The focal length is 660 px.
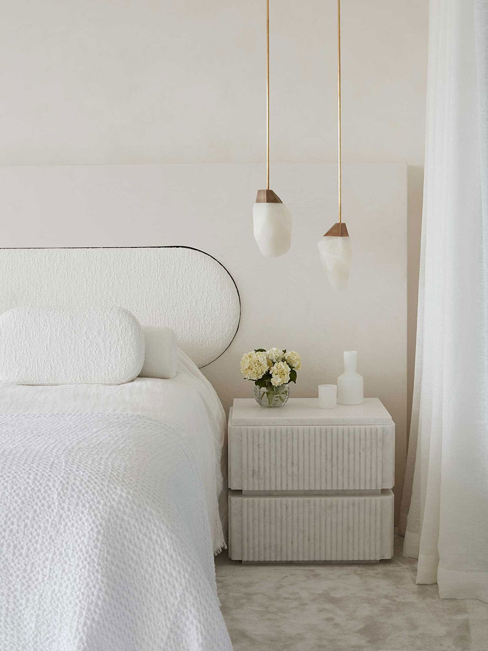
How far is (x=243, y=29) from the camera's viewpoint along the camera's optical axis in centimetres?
271

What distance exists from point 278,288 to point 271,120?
0.70 meters

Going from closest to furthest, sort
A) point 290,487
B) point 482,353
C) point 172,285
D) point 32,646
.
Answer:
point 32,646 < point 482,353 < point 290,487 < point 172,285

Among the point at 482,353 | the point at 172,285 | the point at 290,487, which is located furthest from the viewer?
the point at 172,285

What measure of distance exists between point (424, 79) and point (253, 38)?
0.73 metres

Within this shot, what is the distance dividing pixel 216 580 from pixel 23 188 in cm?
169

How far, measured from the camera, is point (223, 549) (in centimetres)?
242

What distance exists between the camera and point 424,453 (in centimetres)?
222

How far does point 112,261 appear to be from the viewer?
2.67m

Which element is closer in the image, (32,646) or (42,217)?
(32,646)

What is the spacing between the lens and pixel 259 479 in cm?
226

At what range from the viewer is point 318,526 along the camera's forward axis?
225 centimetres

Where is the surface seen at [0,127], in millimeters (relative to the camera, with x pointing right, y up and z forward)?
(-1025, 834, 2762)

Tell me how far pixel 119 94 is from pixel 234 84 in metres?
0.48

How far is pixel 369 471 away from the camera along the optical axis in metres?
2.25

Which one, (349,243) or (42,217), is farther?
(42,217)

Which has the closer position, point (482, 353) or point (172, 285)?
point (482, 353)

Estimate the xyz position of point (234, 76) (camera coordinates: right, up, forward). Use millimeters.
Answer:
(-40, 1030, 2717)

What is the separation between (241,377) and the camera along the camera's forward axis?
2697mm

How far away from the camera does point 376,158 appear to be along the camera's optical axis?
271cm

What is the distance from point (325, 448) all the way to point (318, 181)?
3.52ft

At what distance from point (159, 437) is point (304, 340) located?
4.19 ft

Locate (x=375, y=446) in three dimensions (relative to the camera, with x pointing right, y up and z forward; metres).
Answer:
(0.45, -0.41, 2.25)
